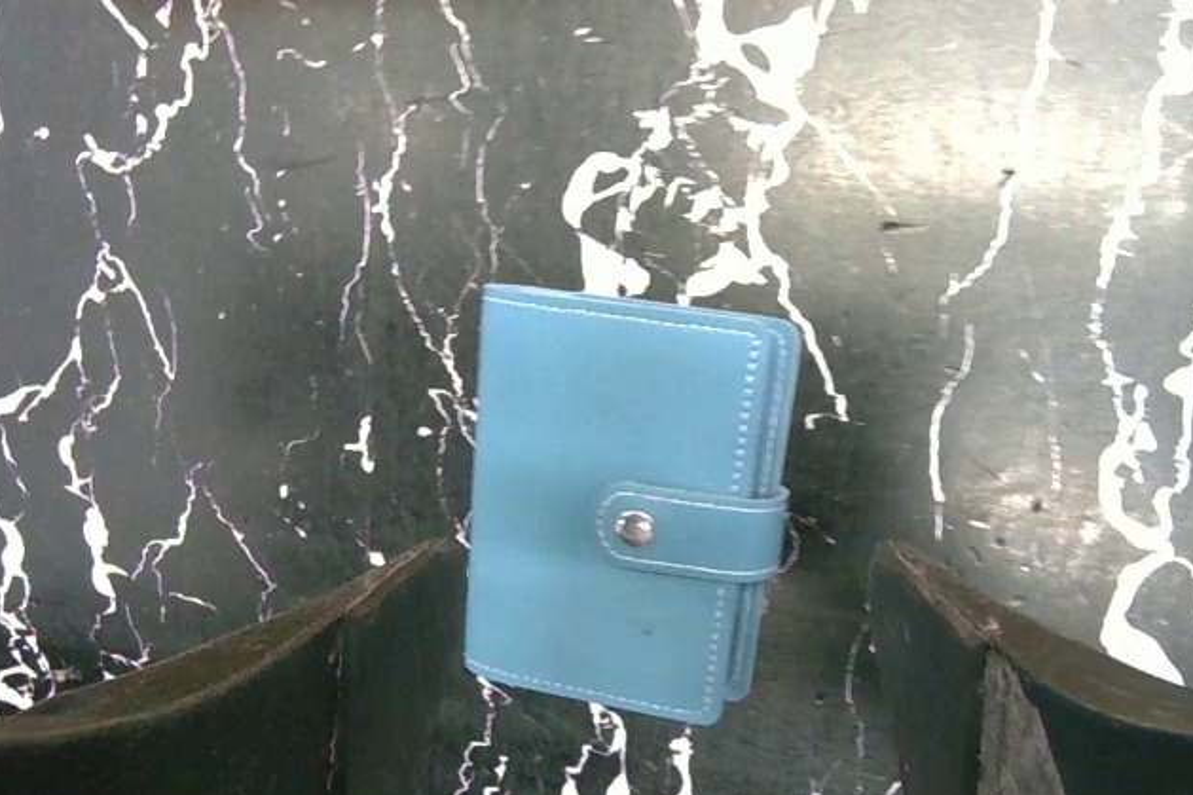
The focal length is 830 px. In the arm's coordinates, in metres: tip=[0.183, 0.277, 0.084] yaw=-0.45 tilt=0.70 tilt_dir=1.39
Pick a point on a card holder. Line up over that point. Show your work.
Card holder: at (626, 532)
Spot straight below the gripper: (711, 497)
Error right in the picture ≈ -0.021 m
Error up in the picture ≈ -0.010 m
Picture right, in the arm's axes = (cos(yaw), sin(yaw)) = (cos(-0.45), sin(-0.45)) = (0.900, -0.435)
Picture up, in the arm's axes = (-sin(yaw), cos(yaw)) = (0.435, 0.900)
Move = error right × picture right + error up × picture up = -0.021 × (0.900, -0.435) + (-0.010) × (0.435, 0.900) = (-0.023, 0.000) m
Target = tip + move = (0.183, 0.277) + (-0.023, 0.000) = (0.160, 0.277) m
Distance to move = √((-0.023)² + 0.000²) = 0.023 m
Lined up before the move (within 0.02 m)? 0.023 ≥ 0.02, so no
